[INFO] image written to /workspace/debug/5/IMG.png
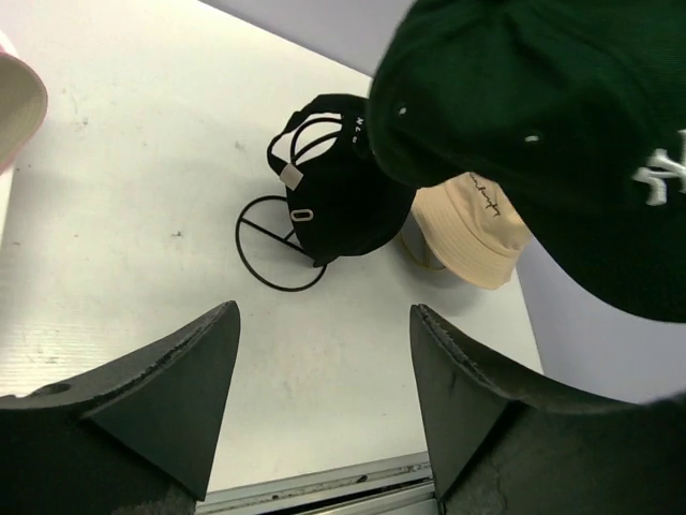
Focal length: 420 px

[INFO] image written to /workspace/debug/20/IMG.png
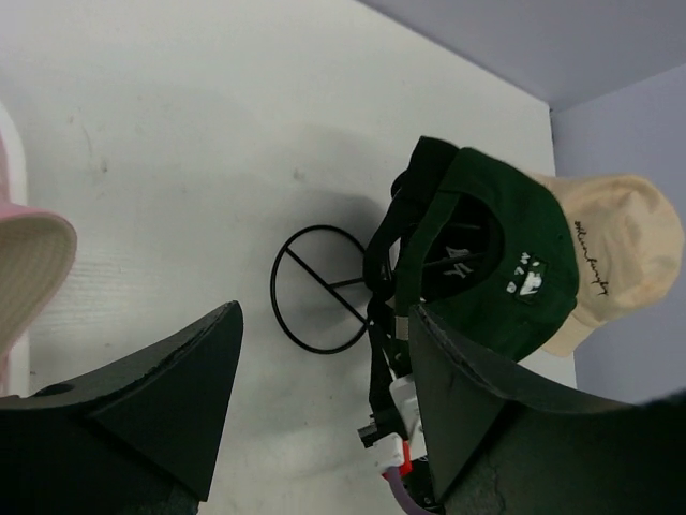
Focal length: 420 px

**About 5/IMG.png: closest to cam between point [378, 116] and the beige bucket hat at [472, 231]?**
Point [378, 116].

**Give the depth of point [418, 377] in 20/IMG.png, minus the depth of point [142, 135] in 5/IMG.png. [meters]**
-0.394 m.

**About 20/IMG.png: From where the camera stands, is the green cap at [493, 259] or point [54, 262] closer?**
Point [54, 262].

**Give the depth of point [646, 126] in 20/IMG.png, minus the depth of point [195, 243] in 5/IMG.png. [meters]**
0.263 m.

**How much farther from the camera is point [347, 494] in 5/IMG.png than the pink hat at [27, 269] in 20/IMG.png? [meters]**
0.291 m.

